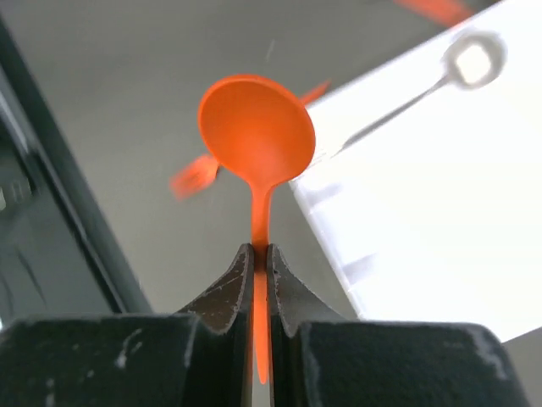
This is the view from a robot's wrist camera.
Between the thin orange plastic spoon near (256,127) and the white divided plastic tray near (440,220), the nearer to the camera turns out to be the thin orange plastic spoon.
Between the point at (330,37) and the point at (261,254), the nearer to the camera turns out to be the point at (261,254).
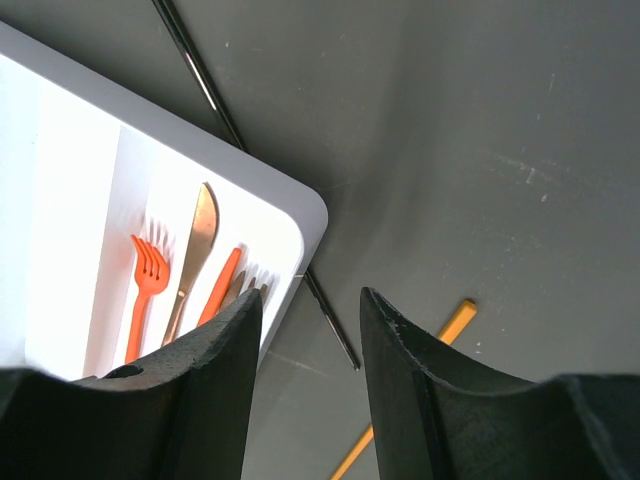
Between the point at (171,441) and the orange stick near (455,324), the nearer to the camera turns out to be the point at (171,441).
Between the black stick near (330,315) and the point at (349,446), the nearer to the camera turns out to be the black stick near (330,315).
